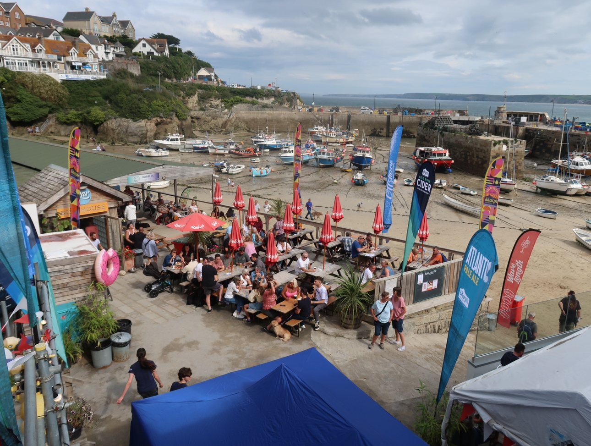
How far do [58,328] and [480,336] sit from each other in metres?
6.27

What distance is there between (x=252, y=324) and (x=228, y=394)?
413 cm

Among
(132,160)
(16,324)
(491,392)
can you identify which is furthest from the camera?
(132,160)

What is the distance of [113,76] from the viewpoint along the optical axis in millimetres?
69500

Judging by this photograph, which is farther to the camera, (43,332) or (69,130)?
(69,130)

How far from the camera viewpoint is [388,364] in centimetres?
771

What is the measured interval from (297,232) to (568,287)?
32.2 feet

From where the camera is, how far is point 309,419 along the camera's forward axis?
13.7 ft

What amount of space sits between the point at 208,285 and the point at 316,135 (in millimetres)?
62957

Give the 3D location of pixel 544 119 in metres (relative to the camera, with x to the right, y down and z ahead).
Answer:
(42.35, -17.61, 69.75)

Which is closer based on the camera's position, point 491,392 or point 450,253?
point 491,392

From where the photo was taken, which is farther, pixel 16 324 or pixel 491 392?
pixel 16 324

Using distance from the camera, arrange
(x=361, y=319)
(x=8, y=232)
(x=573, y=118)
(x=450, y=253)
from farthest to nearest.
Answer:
(x=573, y=118), (x=450, y=253), (x=361, y=319), (x=8, y=232)

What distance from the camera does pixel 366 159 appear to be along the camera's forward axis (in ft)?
140

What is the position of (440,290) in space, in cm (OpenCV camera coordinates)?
(350, 163, 988)

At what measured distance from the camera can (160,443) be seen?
166 inches

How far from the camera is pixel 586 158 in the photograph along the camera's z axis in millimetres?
43188

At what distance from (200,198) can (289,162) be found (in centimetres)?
2051

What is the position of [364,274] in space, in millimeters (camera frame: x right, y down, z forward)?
(1589, 1175, 9391)

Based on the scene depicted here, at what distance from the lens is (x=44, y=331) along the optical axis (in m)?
4.29

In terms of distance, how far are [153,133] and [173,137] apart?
761cm

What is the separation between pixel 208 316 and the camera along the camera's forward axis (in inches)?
362

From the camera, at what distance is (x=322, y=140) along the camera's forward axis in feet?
206
